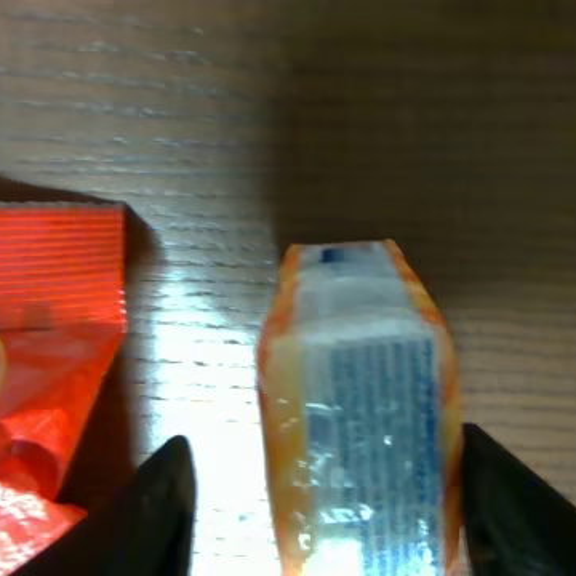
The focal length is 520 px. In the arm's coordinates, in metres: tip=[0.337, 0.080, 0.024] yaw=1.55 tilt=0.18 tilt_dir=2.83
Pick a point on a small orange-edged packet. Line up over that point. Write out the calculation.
Small orange-edged packet: pixel (359, 394)
Going straight down, the gripper lands at: (312, 476)
Gap right in the picture ≈ 0.005 m
Gap up in the picture ≈ 0.025 m
Picture right, in the arm's axes = (cos(yaw), sin(yaw)) = (cos(1.55), sin(1.55)) = (0.021, 1.000)
Picture up, in the arm's axes = (-sin(yaw), cos(yaw)) = (-1.000, 0.021)
Move = gap right * picture right + gap up * picture up = 0.005 * (0.021, 1.000) + 0.025 * (-1.000, 0.021) = (-0.025, 0.006) m
New position = tip + move = (0.337, 0.080) + (-0.025, 0.006) = (0.312, 0.086) m
Distance to move = sqrt((-0.025)^2 + 0.006^2) = 0.026 m
Already lined up (within 0.02 m)? 0.026 >= 0.02, so no
